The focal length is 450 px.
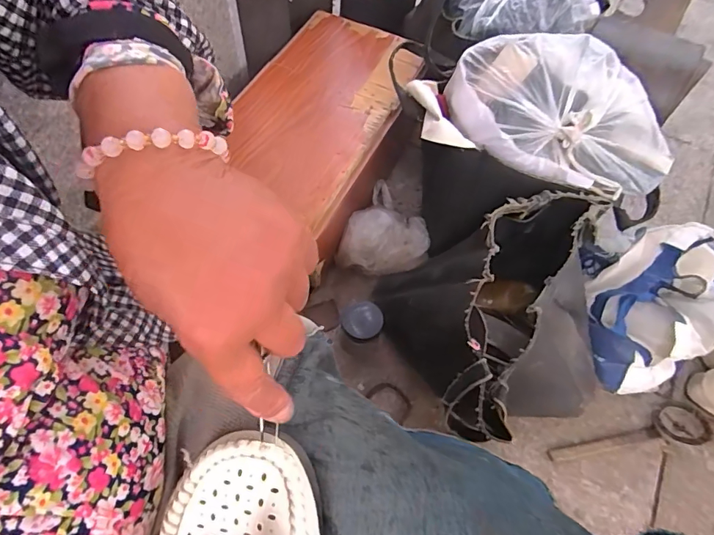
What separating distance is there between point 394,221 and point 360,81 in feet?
0.804

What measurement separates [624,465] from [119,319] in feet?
2.353

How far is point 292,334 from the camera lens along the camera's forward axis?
216 millimetres

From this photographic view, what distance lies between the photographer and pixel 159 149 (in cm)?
18.5

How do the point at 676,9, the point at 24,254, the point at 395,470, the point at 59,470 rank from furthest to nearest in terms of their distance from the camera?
the point at 676,9 → the point at 395,470 → the point at 59,470 → the point at 24,254

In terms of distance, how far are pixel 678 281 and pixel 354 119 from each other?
52.6 centimetres

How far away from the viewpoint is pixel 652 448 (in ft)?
2.249

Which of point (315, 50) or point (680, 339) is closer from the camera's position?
point (680, 339)

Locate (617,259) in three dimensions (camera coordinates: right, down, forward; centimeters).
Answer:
(35.4, -1.2, 63.8)

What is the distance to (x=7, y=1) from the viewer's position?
0.656 feet

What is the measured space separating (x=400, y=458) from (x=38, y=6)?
0.314 meters

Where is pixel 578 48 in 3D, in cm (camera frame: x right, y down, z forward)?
(29.7, -29.6, 62.6)

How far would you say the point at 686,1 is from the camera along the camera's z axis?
1116 millimetres

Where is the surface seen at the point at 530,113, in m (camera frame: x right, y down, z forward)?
(0.227, -0.203, 0.606)

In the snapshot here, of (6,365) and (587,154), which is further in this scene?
(587,154)

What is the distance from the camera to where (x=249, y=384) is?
20.2 centimetres

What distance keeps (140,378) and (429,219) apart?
1.821 feet

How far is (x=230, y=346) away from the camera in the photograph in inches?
7.29

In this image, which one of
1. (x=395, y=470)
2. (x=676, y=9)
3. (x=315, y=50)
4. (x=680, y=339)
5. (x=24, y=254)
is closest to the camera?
(x=24, y=254)

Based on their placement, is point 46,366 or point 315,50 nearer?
point 46,366

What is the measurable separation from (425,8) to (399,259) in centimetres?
53.4

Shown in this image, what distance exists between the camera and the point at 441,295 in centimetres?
58.9

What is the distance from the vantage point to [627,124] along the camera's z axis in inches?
24.78
